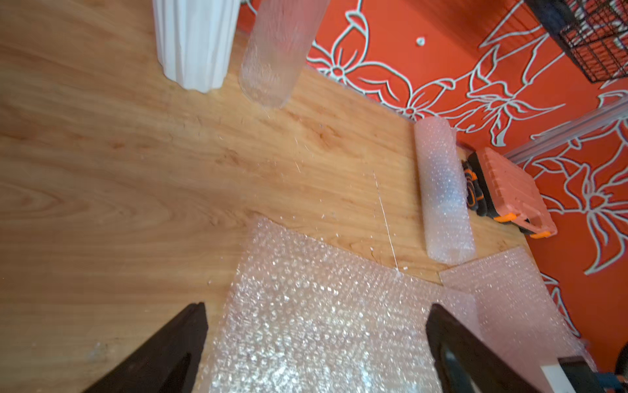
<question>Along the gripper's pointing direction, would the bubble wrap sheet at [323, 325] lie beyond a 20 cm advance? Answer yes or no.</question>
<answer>no</answer>
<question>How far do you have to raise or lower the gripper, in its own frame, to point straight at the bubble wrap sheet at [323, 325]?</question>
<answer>down by 16.0 cm</answer>
